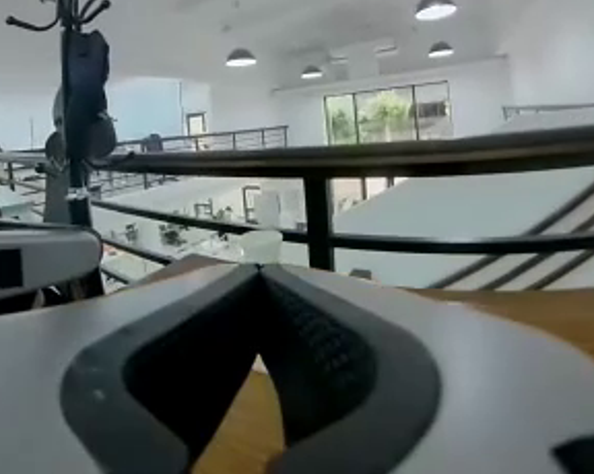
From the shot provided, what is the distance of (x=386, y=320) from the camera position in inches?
3.26

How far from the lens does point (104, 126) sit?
0.577m

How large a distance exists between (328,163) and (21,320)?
2.266 feet

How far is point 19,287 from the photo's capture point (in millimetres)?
118

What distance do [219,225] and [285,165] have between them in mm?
352

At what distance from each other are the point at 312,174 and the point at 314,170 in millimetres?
15

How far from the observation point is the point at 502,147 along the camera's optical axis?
553 mm

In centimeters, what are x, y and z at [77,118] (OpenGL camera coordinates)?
(-44.5, 21.0, -50.4)

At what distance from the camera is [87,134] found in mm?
541

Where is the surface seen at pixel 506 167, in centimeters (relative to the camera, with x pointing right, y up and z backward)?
(42.4, 11.0, -57.3)

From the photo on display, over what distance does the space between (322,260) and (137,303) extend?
767 millimetres

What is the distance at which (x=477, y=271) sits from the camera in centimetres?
203.6

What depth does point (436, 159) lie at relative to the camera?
2.003ft

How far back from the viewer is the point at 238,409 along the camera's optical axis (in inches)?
16.29

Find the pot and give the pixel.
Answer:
(262,250)
